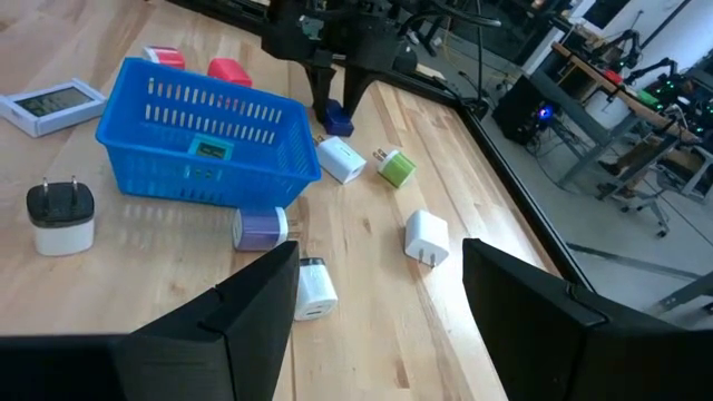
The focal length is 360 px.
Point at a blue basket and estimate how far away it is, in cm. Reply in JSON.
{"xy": [201, 133], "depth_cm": 34.5}
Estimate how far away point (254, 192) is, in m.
0.289
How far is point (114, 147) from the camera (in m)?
0.225
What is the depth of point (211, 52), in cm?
46.7
